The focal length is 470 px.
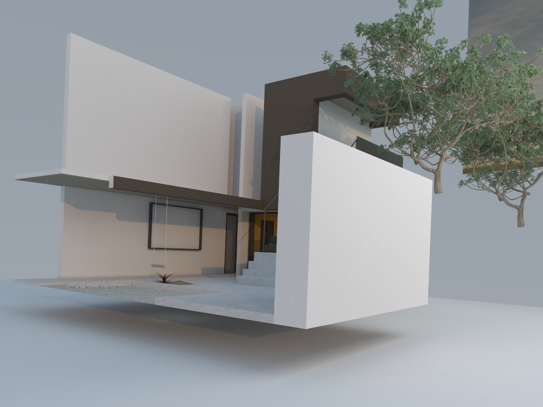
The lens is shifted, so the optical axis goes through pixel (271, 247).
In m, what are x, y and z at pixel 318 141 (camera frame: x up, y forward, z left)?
(1.29, 5.68, -0.58)

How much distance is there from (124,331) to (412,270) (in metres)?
5.24

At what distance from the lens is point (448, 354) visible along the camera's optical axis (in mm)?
7465

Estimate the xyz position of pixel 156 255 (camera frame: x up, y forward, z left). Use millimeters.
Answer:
(-211, 13236, 3261)

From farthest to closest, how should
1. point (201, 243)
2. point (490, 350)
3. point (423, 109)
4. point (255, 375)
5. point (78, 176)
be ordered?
point (201, 243), point (423, 109), point (78, 176), point (490, 350), point (255, 375)

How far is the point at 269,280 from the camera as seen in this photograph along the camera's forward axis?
33.0 feet

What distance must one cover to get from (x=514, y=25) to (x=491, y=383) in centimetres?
2063

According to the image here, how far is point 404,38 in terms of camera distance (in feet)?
29.9

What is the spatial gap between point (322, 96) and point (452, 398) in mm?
9543

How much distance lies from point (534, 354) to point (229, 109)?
37.7 feet

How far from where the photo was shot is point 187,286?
9321 mm

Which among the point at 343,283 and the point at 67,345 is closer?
the point at 343,283

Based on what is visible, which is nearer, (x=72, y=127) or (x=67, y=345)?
(x=67, y=345)

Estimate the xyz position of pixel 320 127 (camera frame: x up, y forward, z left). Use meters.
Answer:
(3.40, 13.27, -1.39)

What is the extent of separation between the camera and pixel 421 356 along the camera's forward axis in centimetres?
723

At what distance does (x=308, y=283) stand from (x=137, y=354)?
2.80 meters

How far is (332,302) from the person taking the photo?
6045 millimetres

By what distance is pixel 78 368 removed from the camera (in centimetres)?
584

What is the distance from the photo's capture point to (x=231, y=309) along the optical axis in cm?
630

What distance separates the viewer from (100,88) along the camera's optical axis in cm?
1171

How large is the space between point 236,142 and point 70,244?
278 inches

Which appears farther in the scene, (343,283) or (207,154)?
(207,154)

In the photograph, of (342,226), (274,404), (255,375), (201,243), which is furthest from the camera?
(201,243)
